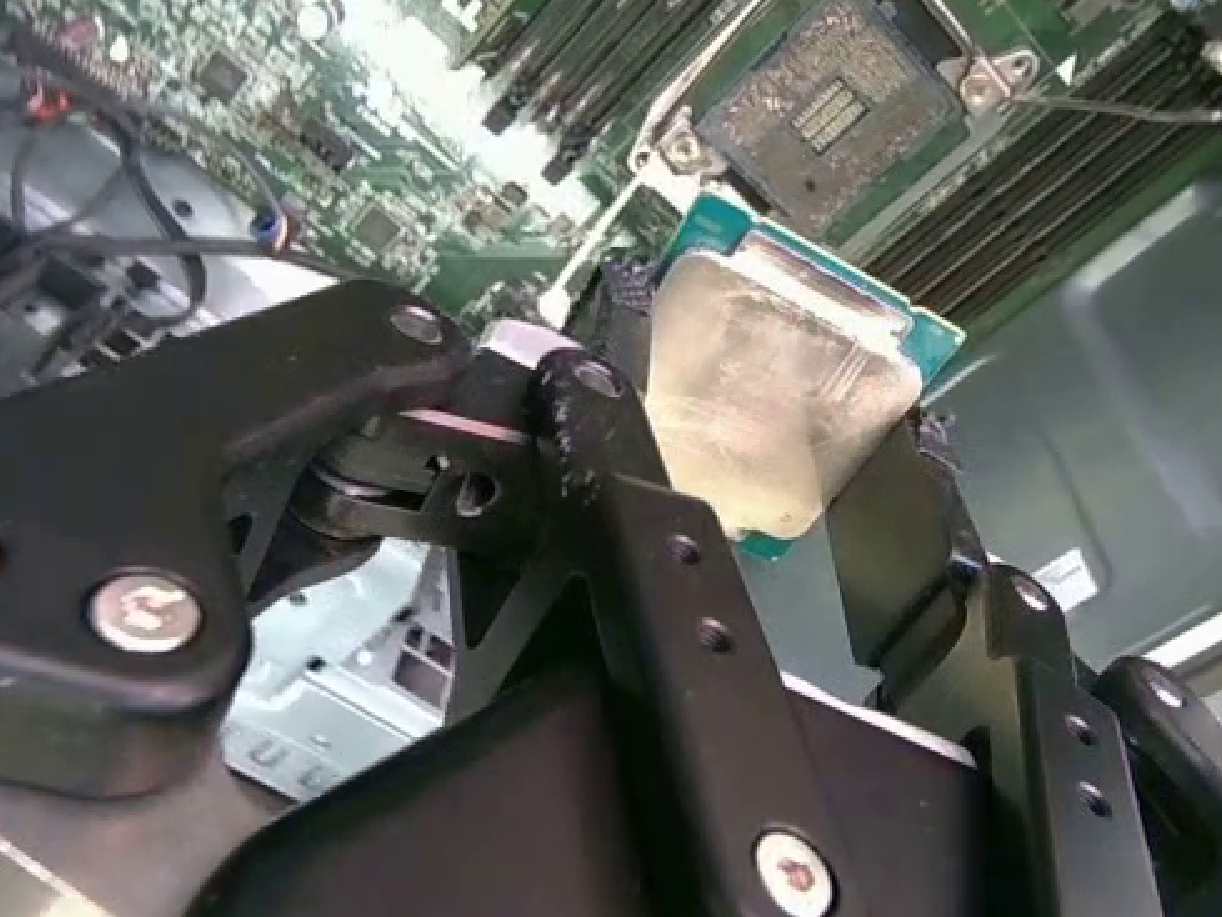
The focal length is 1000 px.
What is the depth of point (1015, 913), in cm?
7.3
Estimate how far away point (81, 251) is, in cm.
28.2
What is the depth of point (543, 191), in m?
0.298
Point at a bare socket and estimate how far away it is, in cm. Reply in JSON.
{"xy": [830, 98], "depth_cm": 27.7}
